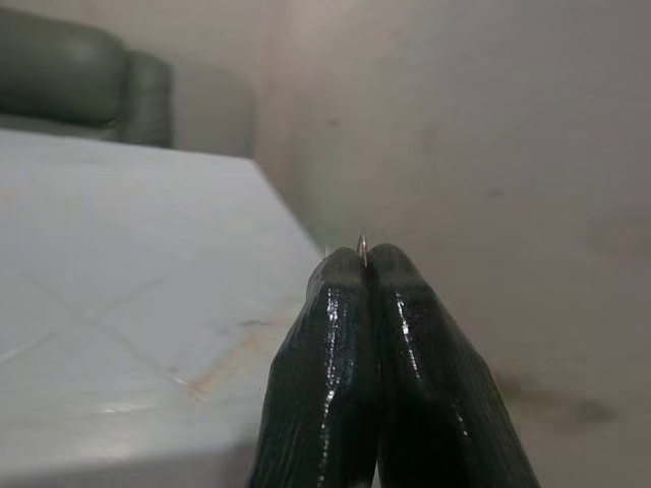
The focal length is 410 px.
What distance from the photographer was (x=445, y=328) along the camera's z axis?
0.07 metres

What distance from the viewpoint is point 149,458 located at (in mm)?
214

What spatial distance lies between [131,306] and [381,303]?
314mm

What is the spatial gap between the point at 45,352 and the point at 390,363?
290mm

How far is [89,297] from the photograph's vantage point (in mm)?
331

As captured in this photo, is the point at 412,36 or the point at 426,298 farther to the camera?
the point at 412,36

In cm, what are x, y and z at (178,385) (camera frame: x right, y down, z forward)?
(-9.9, 9.7, 26.2)

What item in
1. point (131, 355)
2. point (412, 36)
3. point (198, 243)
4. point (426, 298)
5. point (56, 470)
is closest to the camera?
point (426, 298)

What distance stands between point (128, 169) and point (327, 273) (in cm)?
89.4

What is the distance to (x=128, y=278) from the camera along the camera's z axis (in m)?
0.37

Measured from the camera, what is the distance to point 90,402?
0.24 meters

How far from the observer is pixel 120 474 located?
0.683 feet

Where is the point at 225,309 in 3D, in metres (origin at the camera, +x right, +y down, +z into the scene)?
(-0.090, 0.062, 0.350)

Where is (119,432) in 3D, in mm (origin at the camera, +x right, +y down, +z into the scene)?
(-118, 110, 224)

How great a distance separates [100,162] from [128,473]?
2.675 feet

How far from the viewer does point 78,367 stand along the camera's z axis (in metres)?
0.26

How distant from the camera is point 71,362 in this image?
0.26 m

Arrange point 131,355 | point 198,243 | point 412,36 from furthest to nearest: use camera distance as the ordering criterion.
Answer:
point 412,36, point 198,243, point 131,355

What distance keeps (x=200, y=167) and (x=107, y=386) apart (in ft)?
2.26

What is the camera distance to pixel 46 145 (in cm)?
89.7

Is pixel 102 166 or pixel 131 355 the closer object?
pixel 131 355
